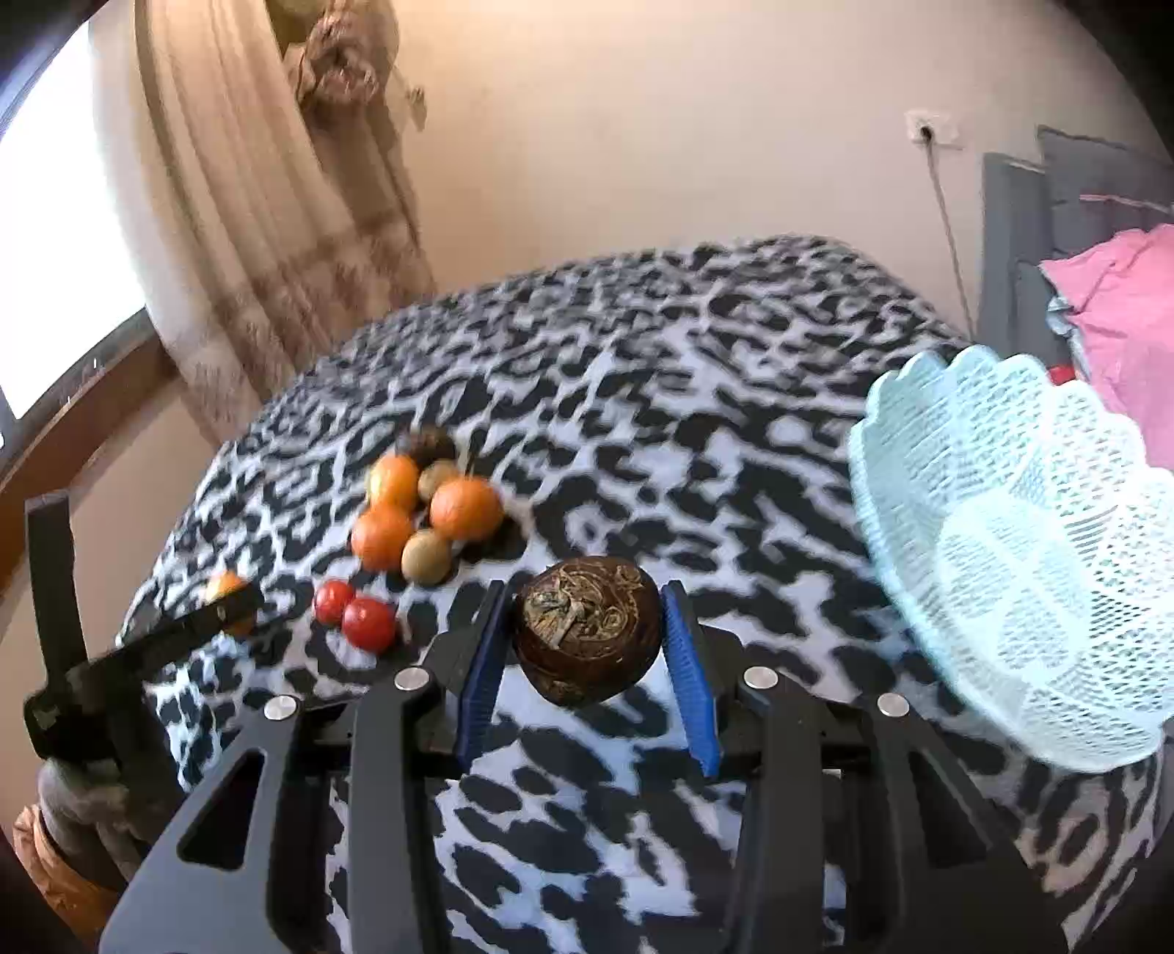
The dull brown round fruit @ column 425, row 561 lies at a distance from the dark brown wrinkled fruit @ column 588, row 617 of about 140 mm.
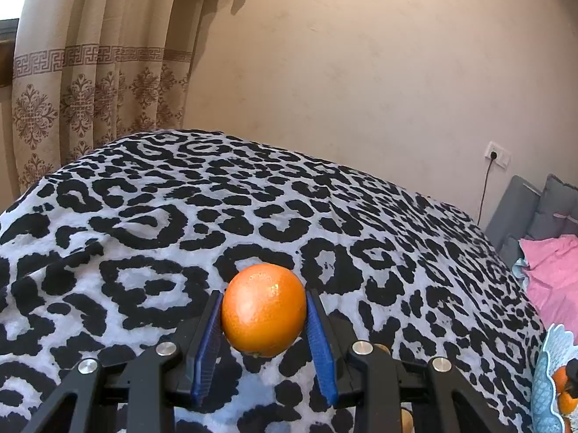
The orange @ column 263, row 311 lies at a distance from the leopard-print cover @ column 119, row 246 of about 166 mm.
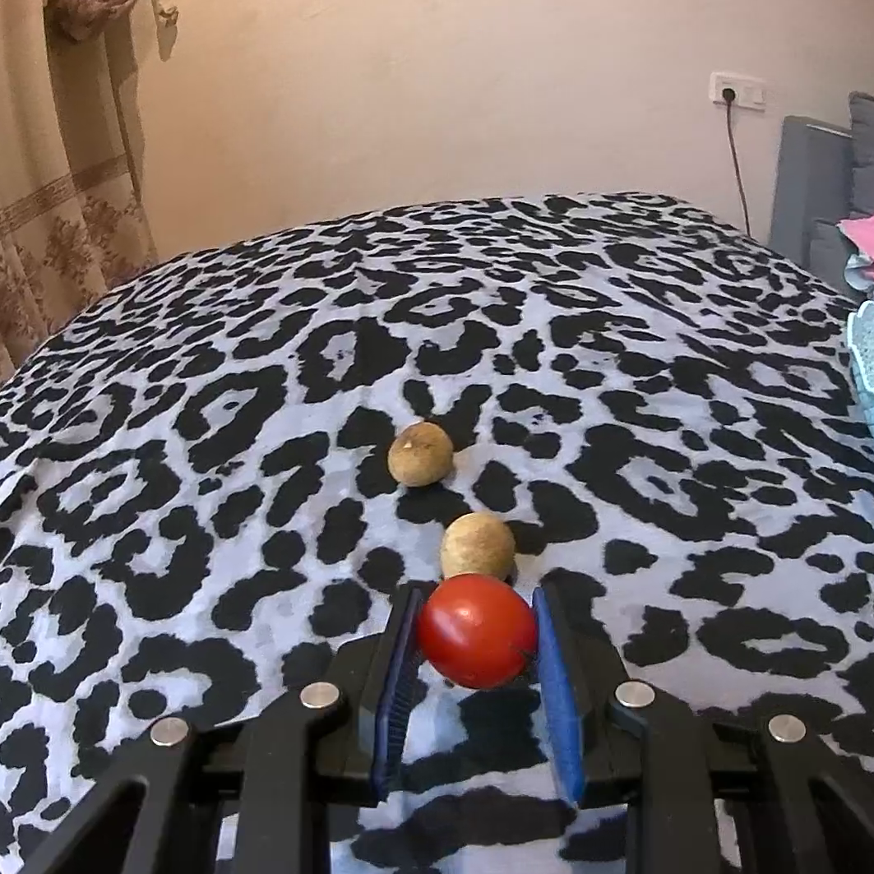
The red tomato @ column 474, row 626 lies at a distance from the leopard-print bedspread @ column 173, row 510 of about 176 mm.
